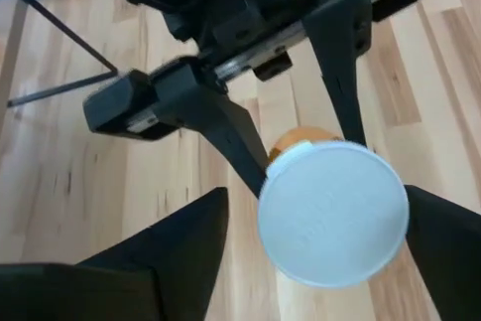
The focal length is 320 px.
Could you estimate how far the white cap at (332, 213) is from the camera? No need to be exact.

9 centimetres

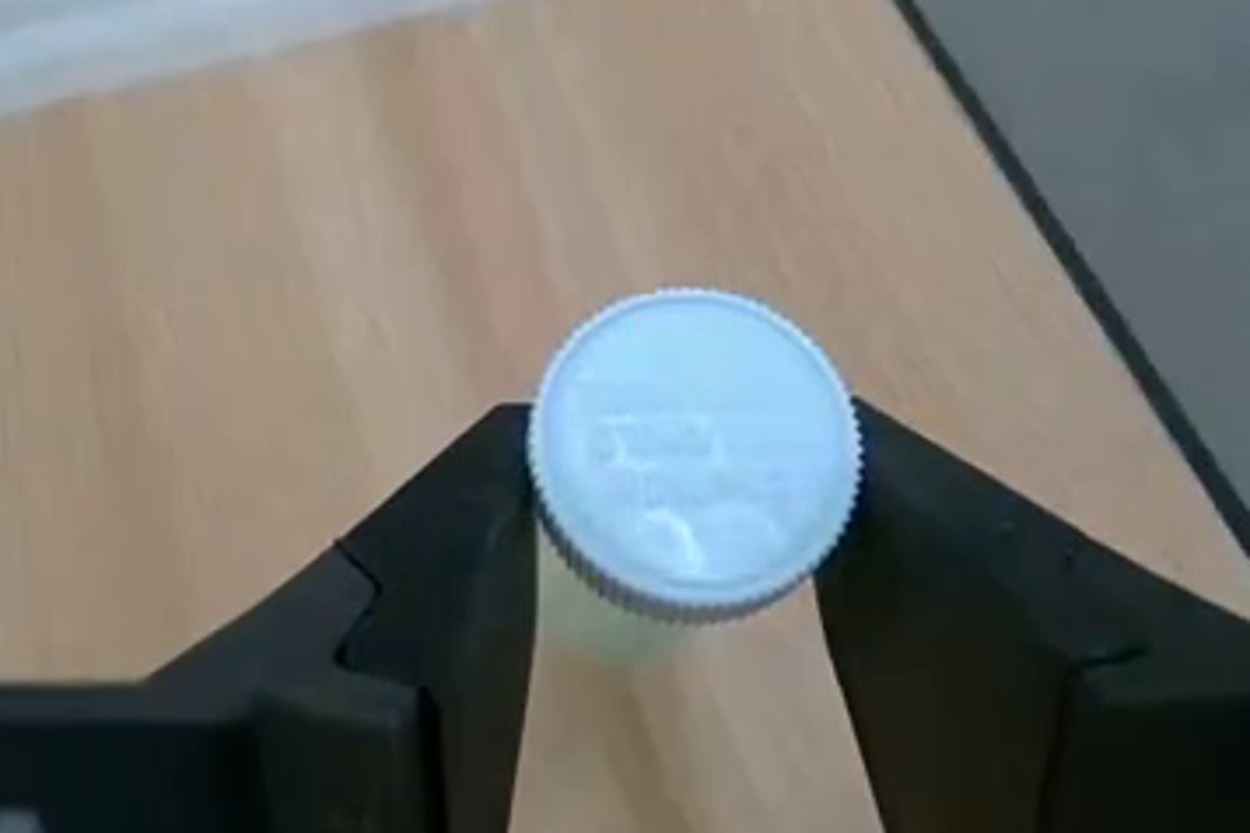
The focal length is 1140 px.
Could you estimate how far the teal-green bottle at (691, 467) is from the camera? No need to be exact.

9 centimetres

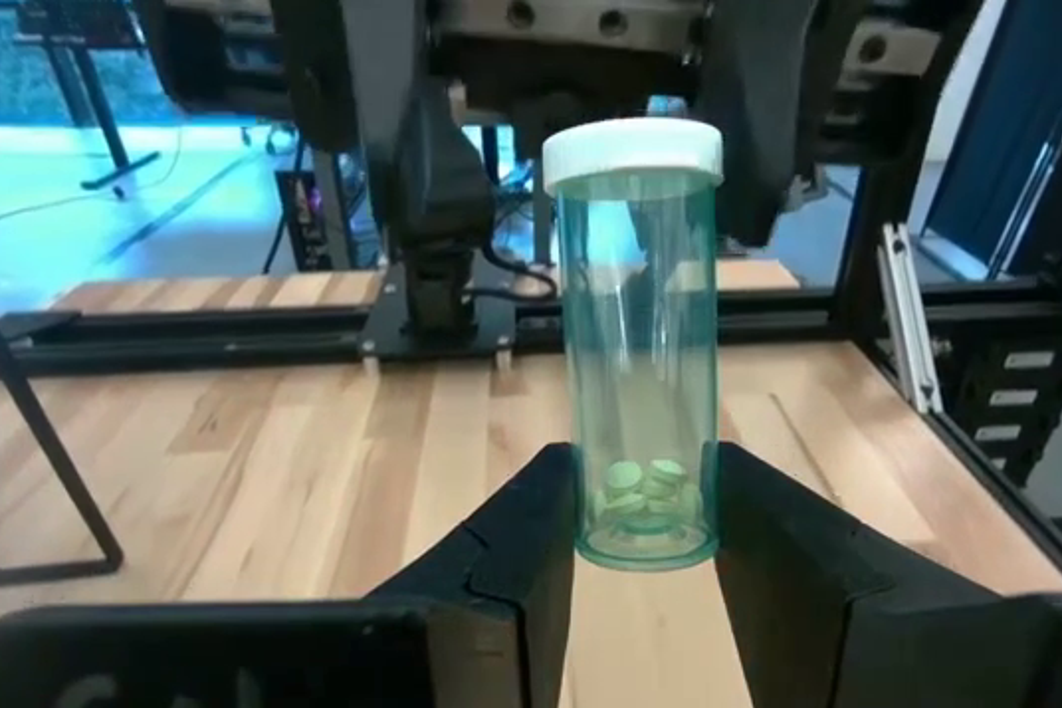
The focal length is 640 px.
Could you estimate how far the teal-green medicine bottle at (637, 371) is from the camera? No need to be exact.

9 centimetres

